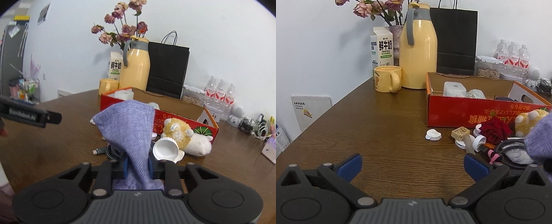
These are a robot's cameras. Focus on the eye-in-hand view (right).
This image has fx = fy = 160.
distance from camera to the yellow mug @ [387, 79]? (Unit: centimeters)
51.1 cm.
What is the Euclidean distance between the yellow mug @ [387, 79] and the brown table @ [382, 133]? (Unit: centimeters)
24.4 cm.
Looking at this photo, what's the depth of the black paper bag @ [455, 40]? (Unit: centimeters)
61.0 cm.
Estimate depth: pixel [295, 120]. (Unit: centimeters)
107.7 cm.
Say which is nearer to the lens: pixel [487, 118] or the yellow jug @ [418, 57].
Pixel [487, 118].
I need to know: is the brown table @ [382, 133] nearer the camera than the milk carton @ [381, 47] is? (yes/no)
Yes.
